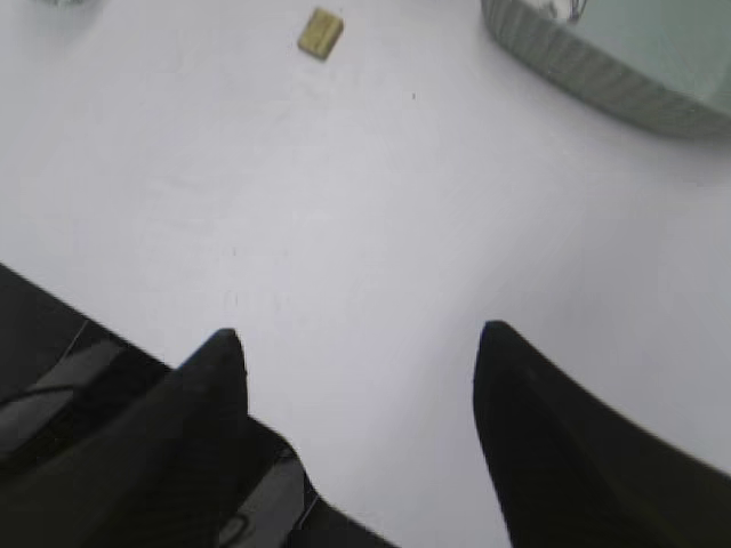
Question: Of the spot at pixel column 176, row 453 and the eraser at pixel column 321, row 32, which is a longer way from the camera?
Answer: the eraser at pixel column 321, row 32

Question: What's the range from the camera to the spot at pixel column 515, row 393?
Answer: 9.6 centimetres

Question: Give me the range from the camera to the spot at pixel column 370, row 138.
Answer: 40.7 centimetres

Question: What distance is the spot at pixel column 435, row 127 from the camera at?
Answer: 40.5 centimetres

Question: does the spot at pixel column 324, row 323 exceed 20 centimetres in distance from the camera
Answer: yes

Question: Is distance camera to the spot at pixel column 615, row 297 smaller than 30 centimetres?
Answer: no

